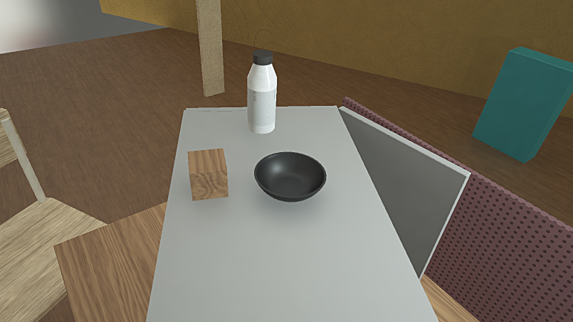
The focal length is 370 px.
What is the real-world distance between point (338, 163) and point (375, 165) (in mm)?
147

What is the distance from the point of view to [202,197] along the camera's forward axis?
476mm

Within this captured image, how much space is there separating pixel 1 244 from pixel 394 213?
1288 mm

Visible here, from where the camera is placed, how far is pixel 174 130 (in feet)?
8.68

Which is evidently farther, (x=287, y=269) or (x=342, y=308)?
(x=287, y=269)

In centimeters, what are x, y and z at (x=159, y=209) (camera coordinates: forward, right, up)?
(112.8, -39.1, -14.9)

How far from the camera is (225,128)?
61.7 centimetres

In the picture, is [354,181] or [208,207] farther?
[354,181]

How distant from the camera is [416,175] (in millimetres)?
619

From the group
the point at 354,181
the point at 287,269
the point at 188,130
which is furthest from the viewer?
the point at 188,130

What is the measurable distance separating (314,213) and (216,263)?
0.456ft

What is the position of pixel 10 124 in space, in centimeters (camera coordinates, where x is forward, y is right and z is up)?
(118.0, -90.2, 11.9)

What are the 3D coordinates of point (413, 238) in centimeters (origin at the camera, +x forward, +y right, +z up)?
(67.7, 23.0, -14.1)

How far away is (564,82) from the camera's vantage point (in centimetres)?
222.6

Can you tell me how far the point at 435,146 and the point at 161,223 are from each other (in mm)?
2163

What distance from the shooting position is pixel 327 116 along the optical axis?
666mm

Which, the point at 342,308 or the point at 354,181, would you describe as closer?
the point at 342,308

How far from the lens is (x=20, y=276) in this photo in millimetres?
1122

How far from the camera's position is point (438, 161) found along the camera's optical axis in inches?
22.80

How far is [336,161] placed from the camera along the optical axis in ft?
1.85

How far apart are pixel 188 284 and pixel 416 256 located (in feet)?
1.52

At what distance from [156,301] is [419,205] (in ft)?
1.50

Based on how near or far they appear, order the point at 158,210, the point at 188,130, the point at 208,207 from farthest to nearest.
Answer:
the point at 158,210 → the point at 188,130 → the point at 208,207
